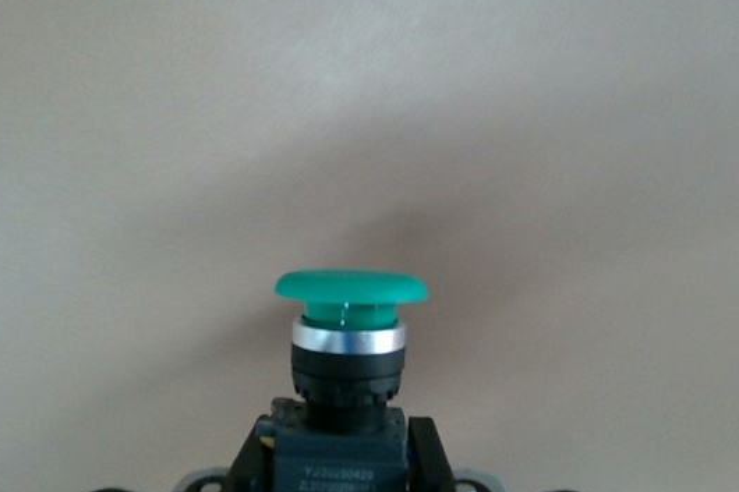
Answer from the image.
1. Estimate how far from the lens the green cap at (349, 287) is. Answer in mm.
I'd say 134 millimeters.
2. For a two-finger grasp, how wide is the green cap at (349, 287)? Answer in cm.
About 1.5 centimeters, judging by the image.
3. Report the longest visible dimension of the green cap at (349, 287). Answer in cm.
3.4 centimeters.
